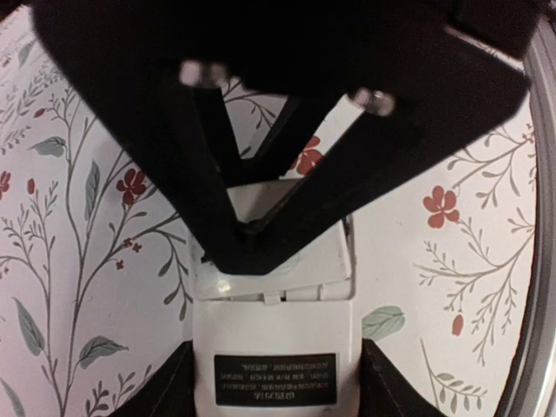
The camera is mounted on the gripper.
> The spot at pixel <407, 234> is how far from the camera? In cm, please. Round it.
About 11 cm from the camera.
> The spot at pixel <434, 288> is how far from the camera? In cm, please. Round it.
About 10 cm from the camera.
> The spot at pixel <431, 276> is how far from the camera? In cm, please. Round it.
About 10 cm from the camera.
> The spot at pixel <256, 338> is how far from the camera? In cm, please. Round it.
About 8 cm from the camera.
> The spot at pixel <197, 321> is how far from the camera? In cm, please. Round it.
About 8 cm from the camera.
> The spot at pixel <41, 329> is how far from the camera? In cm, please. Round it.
About 10 cm from the camera.
